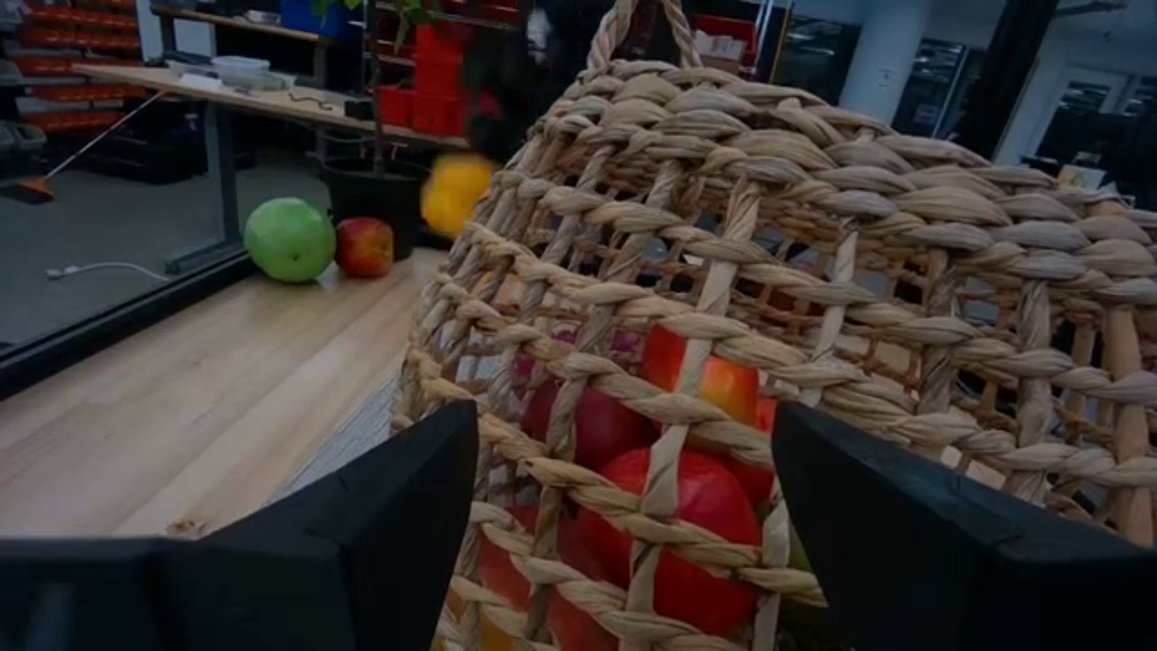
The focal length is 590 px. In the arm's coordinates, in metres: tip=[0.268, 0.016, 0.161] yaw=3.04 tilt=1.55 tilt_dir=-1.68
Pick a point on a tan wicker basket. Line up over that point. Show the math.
Tan wicker basket: at (664, 145)
Spot straight below the gripper: below the picture
Error right in the picture ≈ 0.004 m
Error up in the picture ≈ 0.074 m
Picture right, in the arm's axes = (cos(yaw), sin(yaw)) = (cos(3.04), sin(3.04)) = (-0.995, 0.101)
Picture up, in the arm's axes = (-sin(yaw), cos(yaw)) = (-0.101, -0.995)
Move = error right * picture right + error up * picture up = 0.004 * (-0.995, 0.101) + 0.074 * (-0.101, -0.995) = (-0.011, -0.073) m
Goal = tip + move = (0.268, 0.016) + (-0.011, -0.073) = (0.257, -0.057) m
Length of the move = sqrt((-0.011)^2 + (-0.073)^2) = 0.074 m
Lined up to begin with (within 0.02 m)? 0.074 >= 0.02, so no
